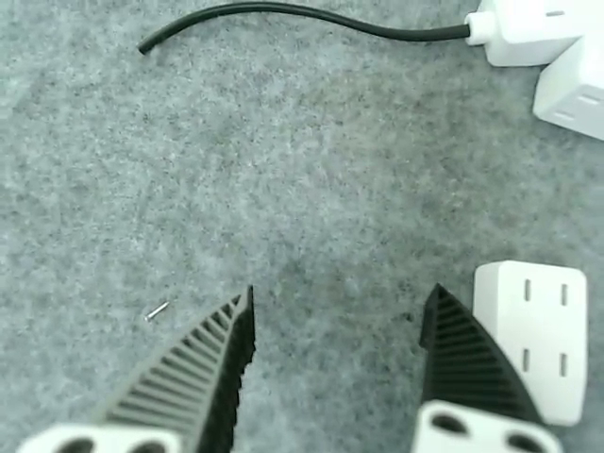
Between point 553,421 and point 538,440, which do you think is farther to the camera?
point 553,421

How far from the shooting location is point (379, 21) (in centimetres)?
17.2

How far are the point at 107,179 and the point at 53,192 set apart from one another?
20 mm

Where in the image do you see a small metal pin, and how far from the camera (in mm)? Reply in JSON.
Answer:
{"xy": [158, 311], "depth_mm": 152}

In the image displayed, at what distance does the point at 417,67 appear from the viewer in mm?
169

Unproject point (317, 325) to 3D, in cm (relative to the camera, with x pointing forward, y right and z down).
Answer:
(15.3, 0.6, 3.5)

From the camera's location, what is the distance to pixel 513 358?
13.4 cm

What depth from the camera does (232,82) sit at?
0.17 metres

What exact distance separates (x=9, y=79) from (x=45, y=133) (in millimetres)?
27

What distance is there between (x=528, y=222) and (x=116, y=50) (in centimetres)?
17.1

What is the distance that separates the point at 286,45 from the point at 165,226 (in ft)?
0.28

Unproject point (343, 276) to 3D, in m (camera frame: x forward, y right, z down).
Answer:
(0.156, 0.016, 0.018)

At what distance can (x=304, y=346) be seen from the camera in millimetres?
152

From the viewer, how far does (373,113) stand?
16.6cm

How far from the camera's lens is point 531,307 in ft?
0.45

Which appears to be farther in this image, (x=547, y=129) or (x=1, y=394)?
(x=547, y=129)

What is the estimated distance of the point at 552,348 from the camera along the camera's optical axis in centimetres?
13.4

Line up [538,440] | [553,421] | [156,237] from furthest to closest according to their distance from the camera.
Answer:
1. [156,237]
2. [553,421]
3. [538,440]
